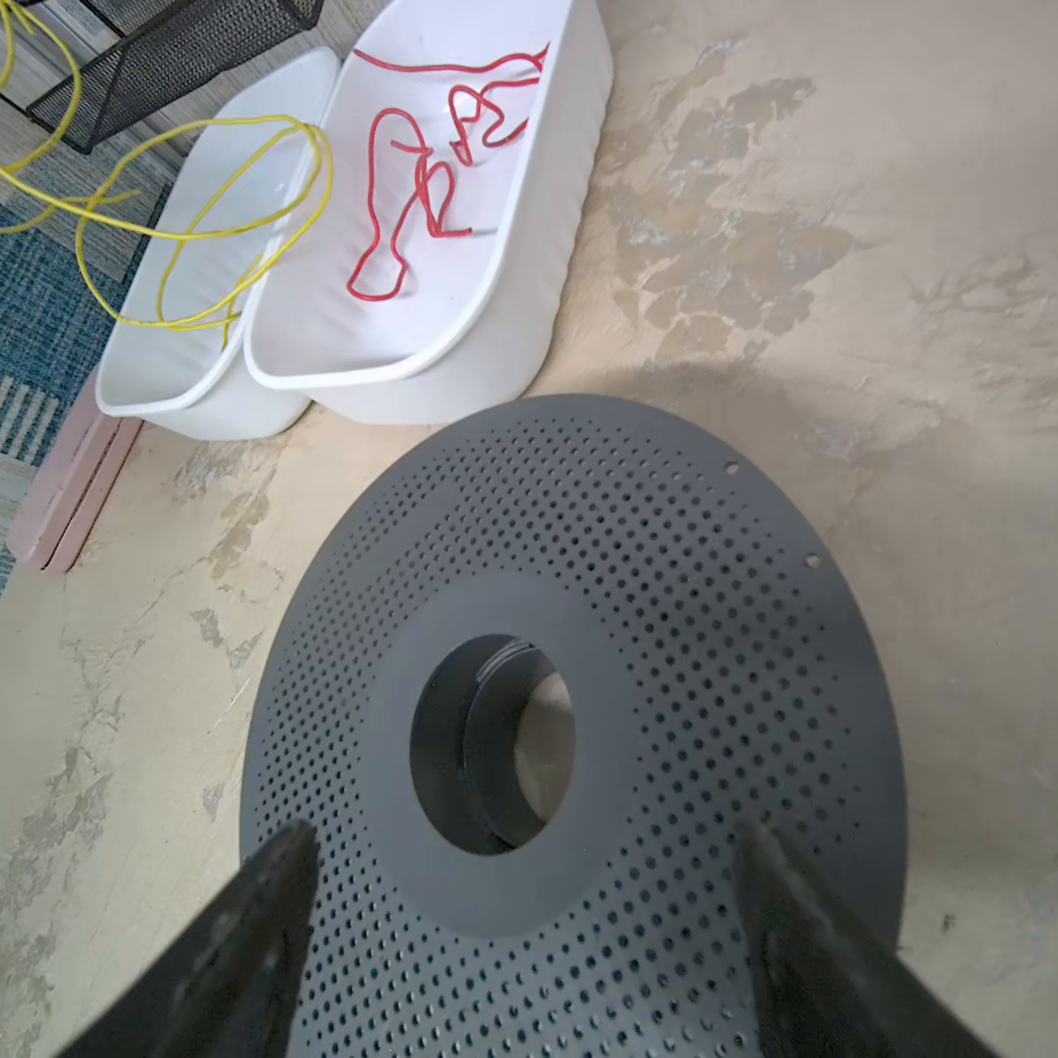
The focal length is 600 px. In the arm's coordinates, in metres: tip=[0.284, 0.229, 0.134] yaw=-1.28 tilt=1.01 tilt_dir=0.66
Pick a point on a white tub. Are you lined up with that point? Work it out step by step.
White tub: pixel (437, 354)
Spot straight below the gripper: (636, 848)
Error right in the picture ≈ -0.065 m
Error up in the picture ≈ 0.159 m
Picture right, in the arm's axes = (cos(yaw), sin(yaw)) = (cos(-1.28), sin(-1.28)) = (0.287, -0.958)
Picture up, in the arm's axes = (-sin(yaw), cos(yaw)) = (0.958, 0.287)
Move = error right · picture right + error up · picture up = -0.065 · (0.287, -0.958) + 0.159 · (0.958, 0.287) = (0.134, 0.108) m
Goal = tip + move = (0.284, 0.229) + (0.134, 0.108) = (0.418, 0.337) m
Length of the move = √(0.134² + 0.108²) = 0.172 m
Lined up (within 0.02 m)? 0.172 ≥ 0.02, so no
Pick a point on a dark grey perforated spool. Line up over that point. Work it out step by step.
Dark grey perforated spool: pixel (572, 526)
Spot straight below the gripper: (636, 848)
Error right in the picture ≈ -0.010 m
Error up in the picture ≈ 0.077 m
Picture right, in the arm's axes = (cos(yaw), sin(yaw)) = (cos(-1.28), sin(-1.28)) = (0.287, -0.958)
Picture up, in the arm's axes = (-sin(yaw), cos(yaw)) = (0.958, 0.287)
Move = error right · picture right + error up · picture up = -0.010 · (0.287, -0.958) + 0.077 · (0.958, 0.287) = (0.071, 0.032) m
Goal = tip + move = (0.284, 0.229) + (0.071, 0.032) = (0.355, 0.261) m
Length of the move = √(0.071² + 0.032²) = 0.078 m
Lined up already (within 0.02 m)? 0.078 ≥ 0.02, so no
